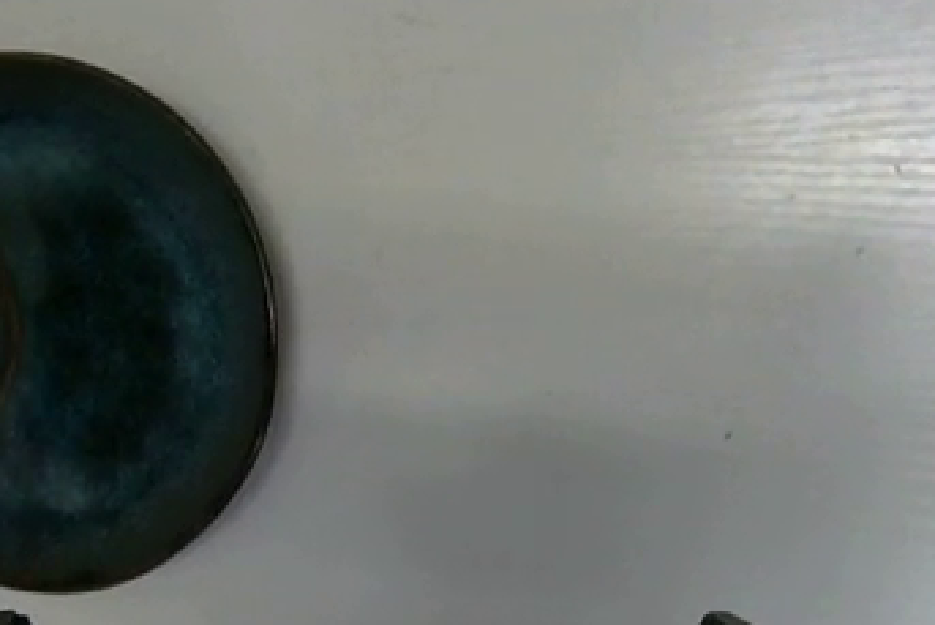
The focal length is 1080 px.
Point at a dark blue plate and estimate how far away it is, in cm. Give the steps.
Pixel: (126, 435)
Endpoints: (52, 58), (91, 589)
Size in the image = √((91 - 52)² + (589 - 58)²) = 532 px
True size ≈ 16.0 cm
Distance from the camera = focal length × true size / size in the image = 1080 × 16.0 / 532 = 32.5 cm
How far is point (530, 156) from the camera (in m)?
0.281
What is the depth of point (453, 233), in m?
0.292
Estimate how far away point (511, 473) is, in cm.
30.1
